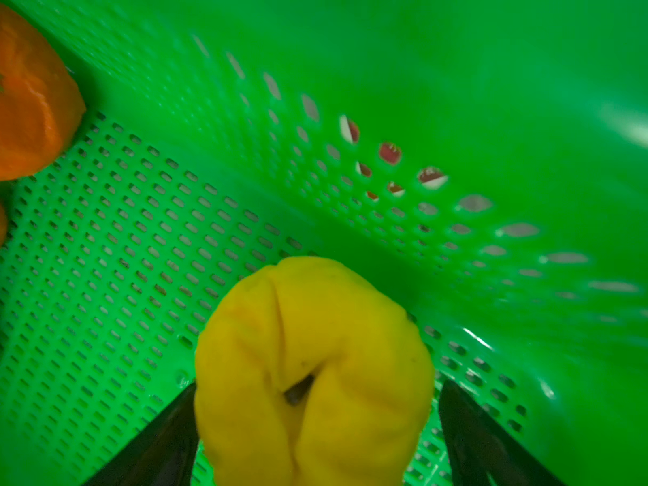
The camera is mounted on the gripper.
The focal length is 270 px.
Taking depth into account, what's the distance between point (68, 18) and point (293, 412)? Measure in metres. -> Roughly 0.14 m.
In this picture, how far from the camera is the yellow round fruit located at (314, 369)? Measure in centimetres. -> Approximately 8 cm.
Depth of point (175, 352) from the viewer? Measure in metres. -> Estimated at 0.13 m.
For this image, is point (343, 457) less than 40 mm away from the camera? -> No.
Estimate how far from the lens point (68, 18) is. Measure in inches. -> About 3 in from the camera.
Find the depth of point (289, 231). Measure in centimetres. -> Somewhere near 12 cm.
